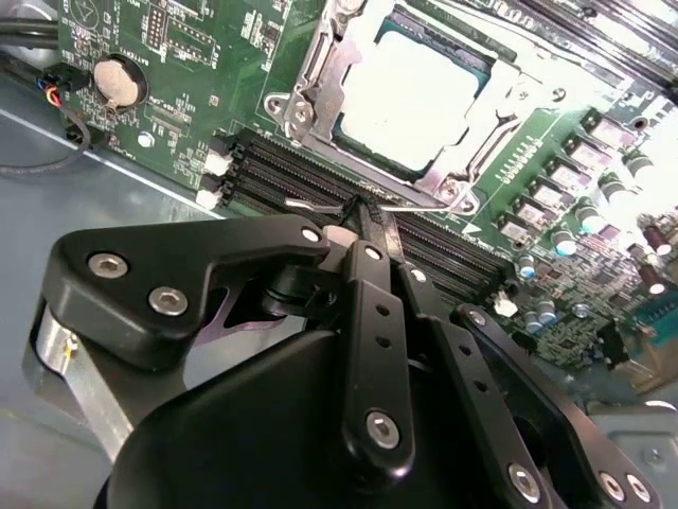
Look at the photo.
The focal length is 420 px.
distance from camera to pixel (x=344, y=301)? No need to be exact. Reply in plain English. Around 100 millimeters.
Compute the depth of the chip seen at (x=408, y=95) in camera coordinates. No need to be exact. Reply in plain English. Close to 157 millimeters.
So how far away from us is pixel (x=56, y=490) in this picture? No need to be exact. Reply in plain English. The depth is 118 millimeters.
Find the distance between the chip seen at (x=408, y=95) and pixel (x=56, y=490). No need to be exact. Reply in plain English. Looks like 169 millimeters.
Could you estimate how much farther pixel (x=459, y=202) is from the camera than pixel (x=617, y=18)? No need to be exact. Reply in plain English. Around 54 millimeters deeper.
How far back from the lens is pixel (x=32, y=137)? No need to be exact. Reply in plain English. 198 millimeters from the camera.
